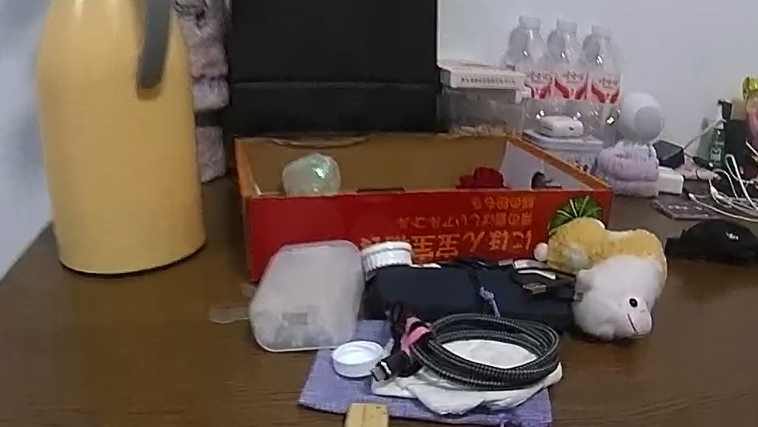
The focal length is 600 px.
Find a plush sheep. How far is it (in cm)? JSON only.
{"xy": [619, 280], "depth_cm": 37.4}
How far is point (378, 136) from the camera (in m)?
0.655
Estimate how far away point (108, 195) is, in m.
0.461
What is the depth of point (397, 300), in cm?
39.6
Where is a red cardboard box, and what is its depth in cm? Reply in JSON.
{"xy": [423, 216], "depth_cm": 46.6}
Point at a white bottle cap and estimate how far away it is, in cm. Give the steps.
Location: (356, 358)
Edges: (330, 359), (382, 359)
Apparent size = 382 − 330 = 52 px
True size ≈ 3.0 cm
Depth = focal length × true size / apparent size = 600 × 3.0 / 52 = 34.6 cm
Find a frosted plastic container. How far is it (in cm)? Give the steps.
Location: (306, 296)
Edges: (250, 300), (363, 293)
Apparent size = √((363 − 250)² + (300 − 293)²) = 113 px
True size ≈ 7.4 cm
Depth = focal length × true size / apparent size = 600 × 7.4 / 113 = 39.3 cm
